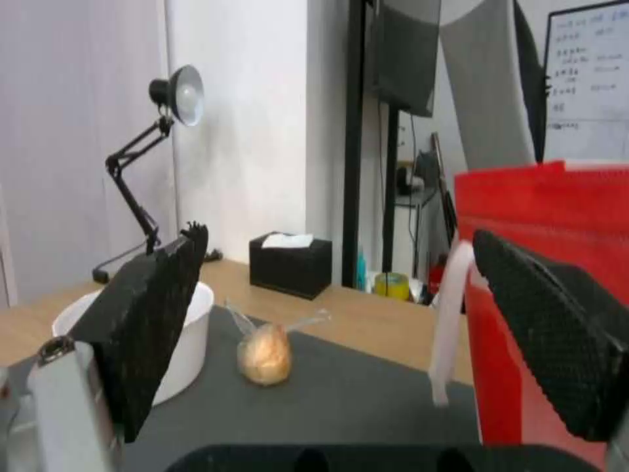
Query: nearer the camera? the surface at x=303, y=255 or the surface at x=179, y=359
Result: surface at x=179, y=359
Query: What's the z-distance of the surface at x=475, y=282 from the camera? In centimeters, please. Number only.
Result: 24.0
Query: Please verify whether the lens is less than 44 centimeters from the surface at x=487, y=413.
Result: yep
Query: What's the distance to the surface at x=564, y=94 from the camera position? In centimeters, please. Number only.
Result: 211.4
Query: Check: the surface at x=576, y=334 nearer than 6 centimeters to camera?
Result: nope
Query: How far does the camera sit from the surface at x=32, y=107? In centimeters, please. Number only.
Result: 107.2
